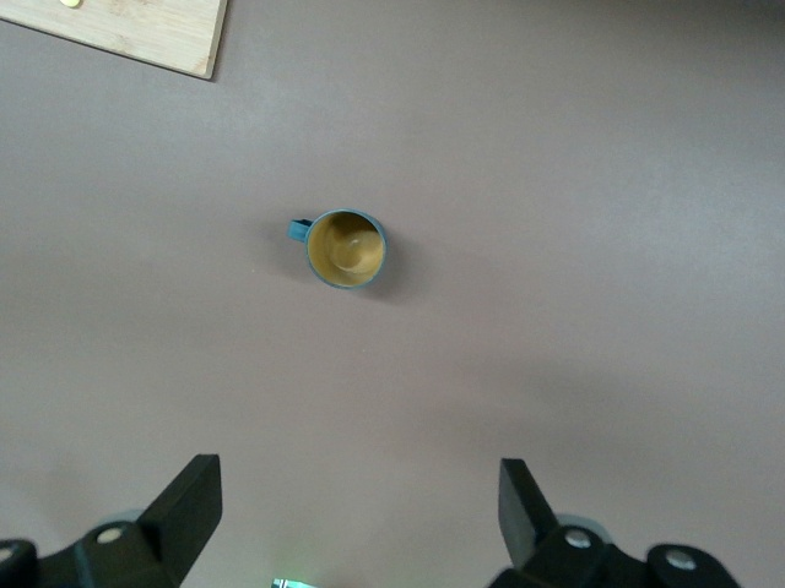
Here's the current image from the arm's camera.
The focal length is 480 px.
Question: what sideways move puts the gripper in line with the cup seen at (345, 241) in mm? Tell me briefly.
Answer: Approximately 46 mm to the left.

Question: How much distance separates the camera from the cup seen at (345, 241) in mm? Answer in a sentence.
Answer: The camera is 572 mm from the cup seen at (345, 241).

Question: Homework: given the wrist camera view, must the robot's hand move up or down to point directly at the cup seen at (345, 241)? Answer in a sentence.
Answer: Head up to aim at the cup seen at (345, 241).

